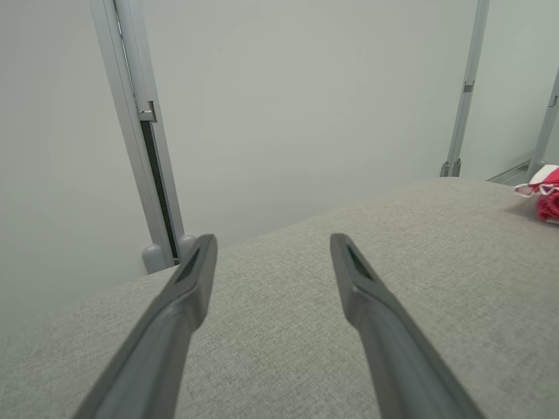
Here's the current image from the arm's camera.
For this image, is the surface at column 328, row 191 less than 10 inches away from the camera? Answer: nope
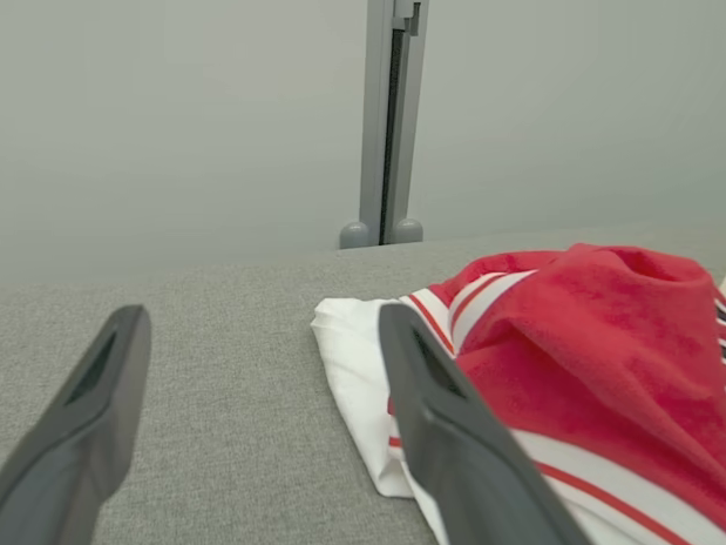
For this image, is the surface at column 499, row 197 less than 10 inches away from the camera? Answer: nope
